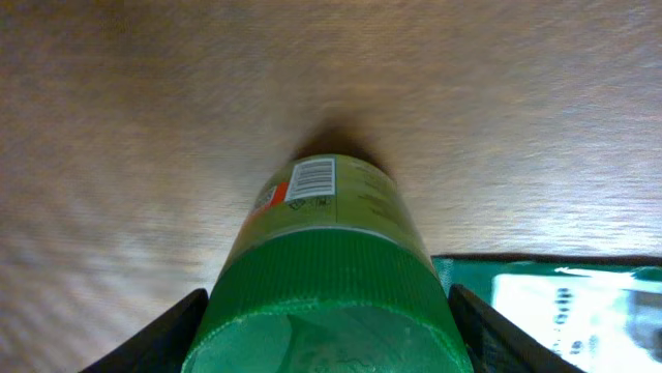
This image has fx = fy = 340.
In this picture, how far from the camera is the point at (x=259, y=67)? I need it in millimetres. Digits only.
134

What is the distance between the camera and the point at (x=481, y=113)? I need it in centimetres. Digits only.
12.8

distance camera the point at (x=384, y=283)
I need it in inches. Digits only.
2.7

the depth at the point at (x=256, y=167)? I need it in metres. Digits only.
0.152

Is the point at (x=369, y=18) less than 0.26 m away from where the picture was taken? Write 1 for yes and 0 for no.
1

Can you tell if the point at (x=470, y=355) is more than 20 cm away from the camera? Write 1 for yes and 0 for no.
0

